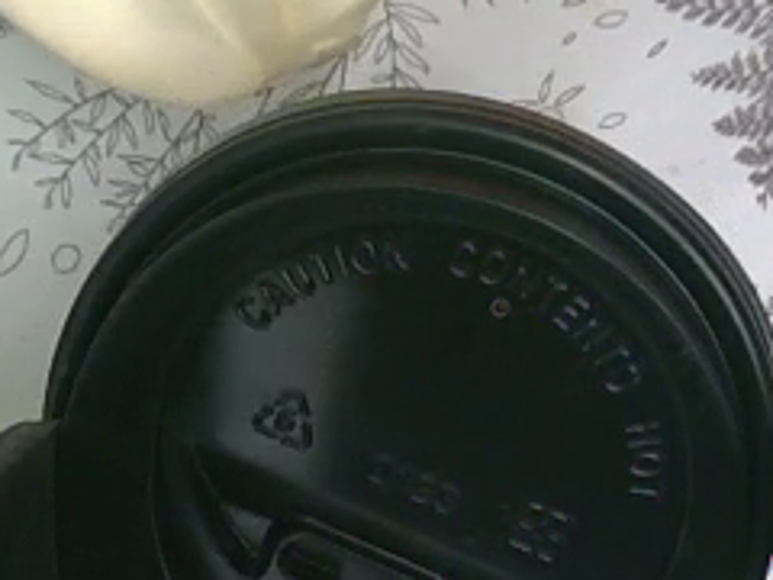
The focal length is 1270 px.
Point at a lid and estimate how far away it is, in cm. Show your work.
Pixel: (413, 394)
Opposite edges: (59, 464), (771, 464)
Span in pixels = 771 - 59 = 712 px
Real span: about 8.0 cm
Depth = focal length * real span / span in pixels = 1270 * 8.0 / 712 = 14.3 cm
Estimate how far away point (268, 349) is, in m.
0.139
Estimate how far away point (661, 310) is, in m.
0.136
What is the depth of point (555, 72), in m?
0.274
